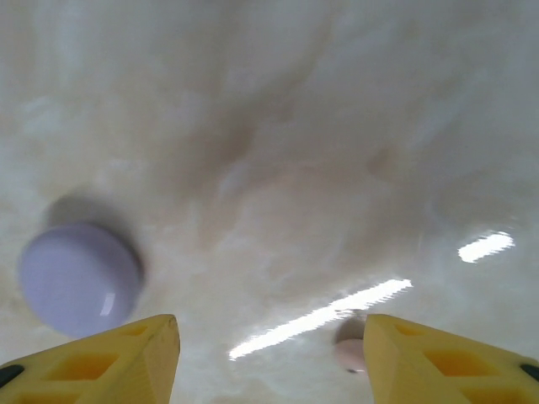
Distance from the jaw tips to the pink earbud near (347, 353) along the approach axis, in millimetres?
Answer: 23 millimetres.
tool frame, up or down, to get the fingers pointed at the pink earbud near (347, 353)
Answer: Down.
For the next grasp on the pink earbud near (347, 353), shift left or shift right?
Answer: Right.
